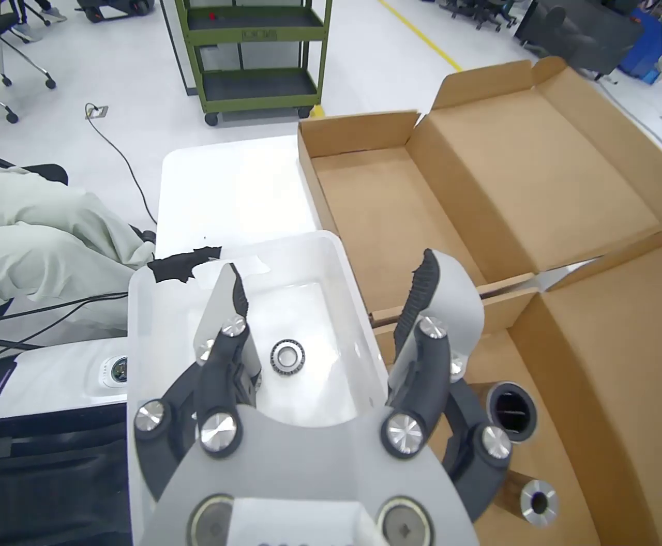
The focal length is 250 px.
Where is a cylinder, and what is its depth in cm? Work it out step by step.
Pixel: (509, 406)
Endpoints: (496, 383), (527, 439)
Size in the image = sqrt((527 - 496)^2 + (439 - 383)^2) = 64 px
Real size ≈ 5.0 cm
Distance from the camera = focal length * real size / size in the image = 250 * 5.0 / 64 = 19.5 cm
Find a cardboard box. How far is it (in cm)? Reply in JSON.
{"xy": [520, 173], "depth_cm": 32.7}
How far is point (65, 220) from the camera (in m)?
0.483
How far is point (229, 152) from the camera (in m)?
0.428
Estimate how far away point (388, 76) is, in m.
1.687
